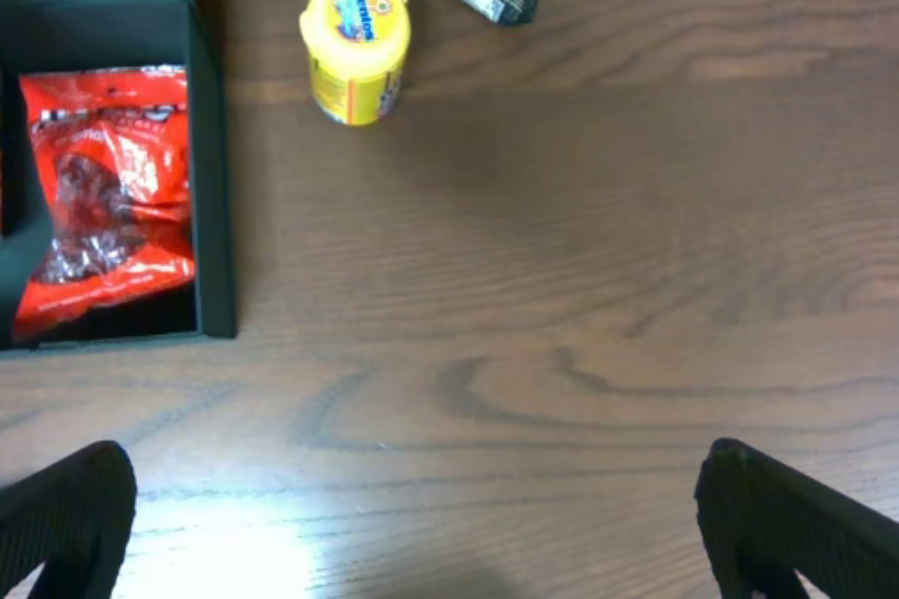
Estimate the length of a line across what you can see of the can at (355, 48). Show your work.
Physical span ≈ 5.4 cm
Edges: (309, 57), (408, 39)
Apparent span = √((408 - 309)² + (57 - 39)²) = 101 px
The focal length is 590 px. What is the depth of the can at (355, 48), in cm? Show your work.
Depth = focal length × physical span / apparent span = 590 × 5.4 / 101 = 31.5 cm
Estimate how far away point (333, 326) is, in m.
0.37
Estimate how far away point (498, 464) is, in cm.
37.2
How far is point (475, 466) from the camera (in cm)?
37.0
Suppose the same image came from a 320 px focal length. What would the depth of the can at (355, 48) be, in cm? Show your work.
Depth = focal length × physical span / apparent span = 320 × 5.4 / 101 = 17.1 cm
